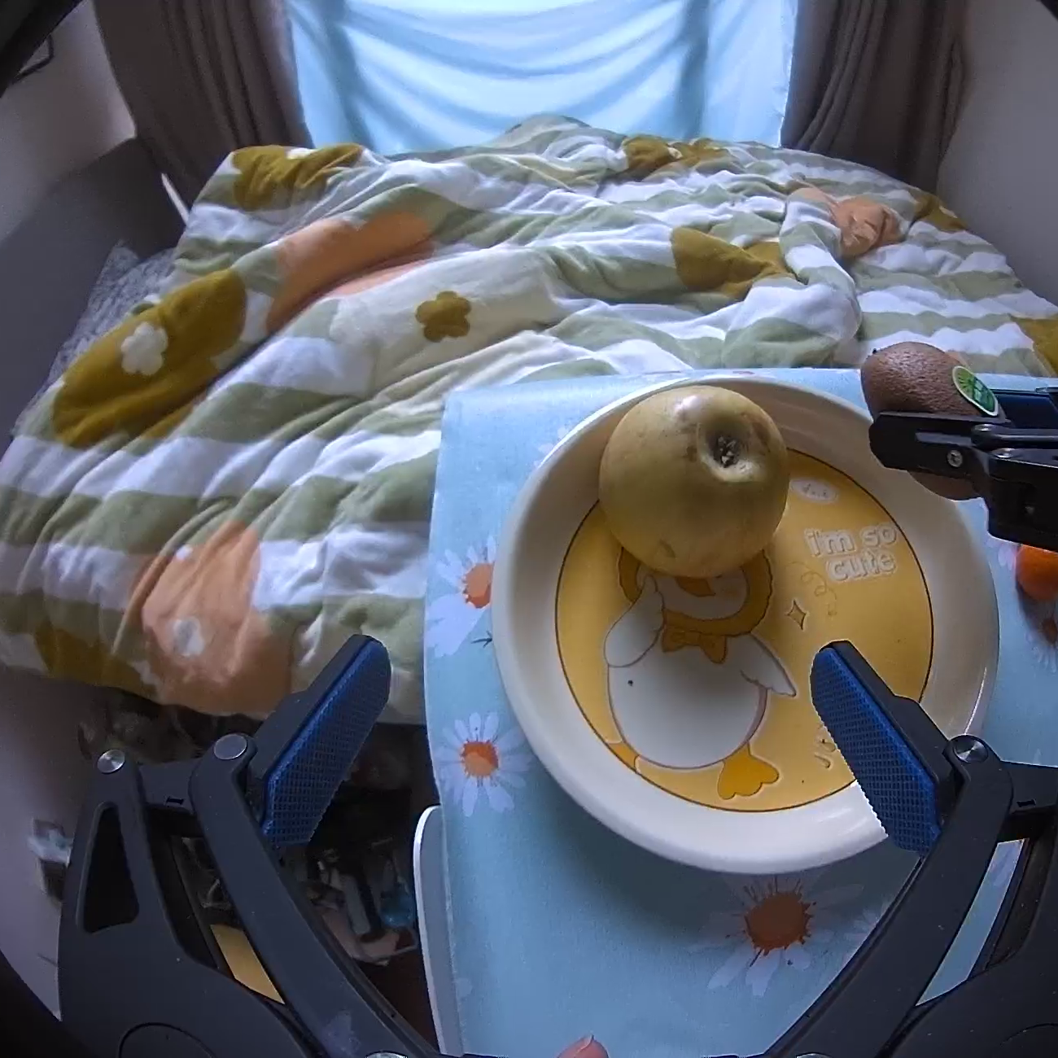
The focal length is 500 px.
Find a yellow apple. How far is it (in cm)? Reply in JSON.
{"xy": [694, 472], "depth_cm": 15.6}
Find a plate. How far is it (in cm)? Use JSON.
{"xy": [662, 696], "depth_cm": 17.3}
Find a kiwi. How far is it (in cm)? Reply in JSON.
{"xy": [907, 376], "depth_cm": 14.2}
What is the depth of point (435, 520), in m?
0.220
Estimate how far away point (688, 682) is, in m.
0.175
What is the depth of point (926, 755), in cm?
6.3
